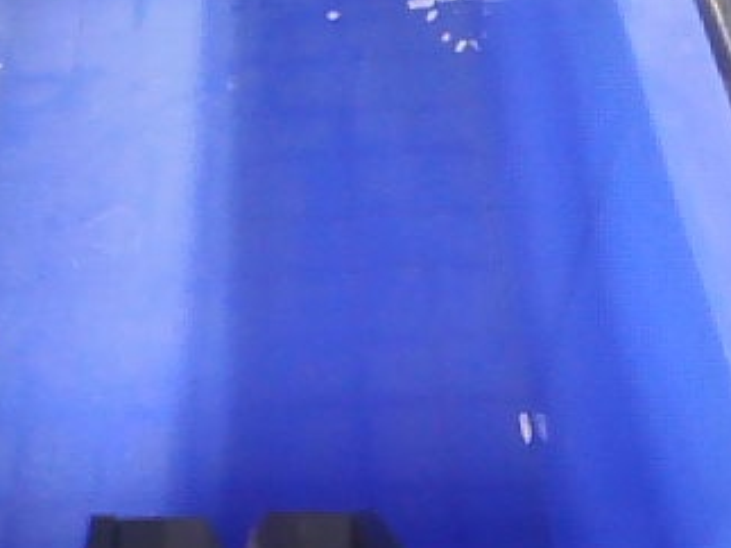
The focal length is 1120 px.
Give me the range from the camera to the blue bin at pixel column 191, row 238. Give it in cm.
About 45.6 cm
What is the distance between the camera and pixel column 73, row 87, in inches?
About 20.2 in
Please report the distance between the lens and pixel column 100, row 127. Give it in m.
About 0.496 m
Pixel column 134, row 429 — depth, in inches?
About 15.8 in
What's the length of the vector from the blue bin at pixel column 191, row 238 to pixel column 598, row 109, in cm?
About 19.7 cm
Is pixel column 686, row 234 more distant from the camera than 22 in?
No
